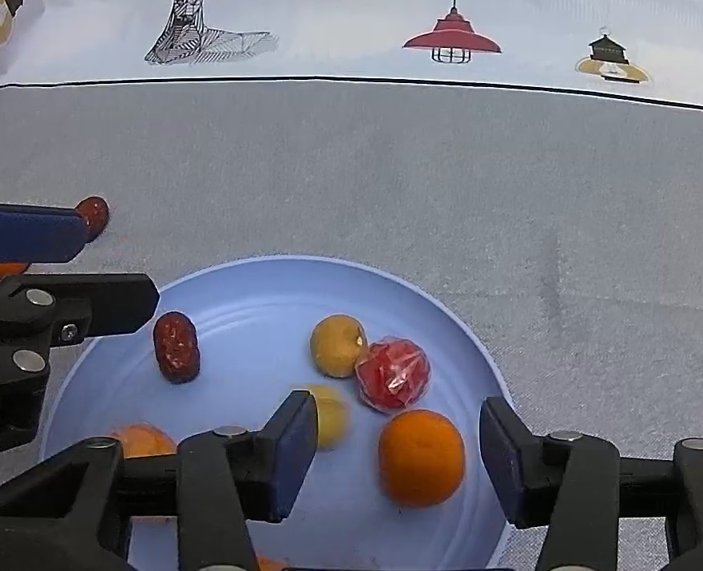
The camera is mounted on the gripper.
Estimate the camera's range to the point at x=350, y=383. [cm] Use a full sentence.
In this image, the depth of the point at x=350, y=383 is roughly 26.9 cm.
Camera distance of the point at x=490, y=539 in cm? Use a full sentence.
Measured from the camera, the point at x=490, y=539 is 19.8 cm away.
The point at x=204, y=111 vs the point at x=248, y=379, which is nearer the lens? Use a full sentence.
Comparing how far the point at x=204, y=111 and the point at x=248, y=379 are from the camera, the nearer is the point at x=248, y=379.
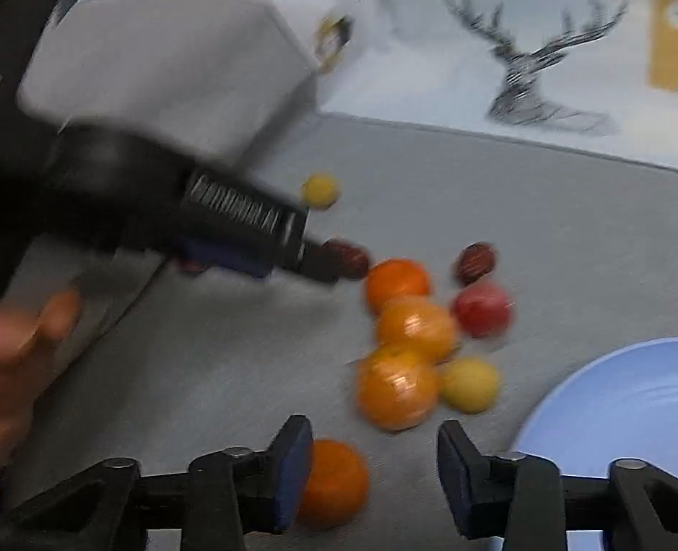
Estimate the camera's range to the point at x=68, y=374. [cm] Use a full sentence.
In this image, the depth of the point at x=68, y=374 is roughly 30.8 cm.
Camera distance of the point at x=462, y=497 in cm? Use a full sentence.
Measured from the camera, the point at x=462, y=497 is 9.6 cm away.
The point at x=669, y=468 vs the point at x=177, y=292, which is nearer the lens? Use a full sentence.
Comparing how far the point at x=669, y=468 and the point at x=177, y=292 are from the camera, the nearer is the point at x=669, y=468.
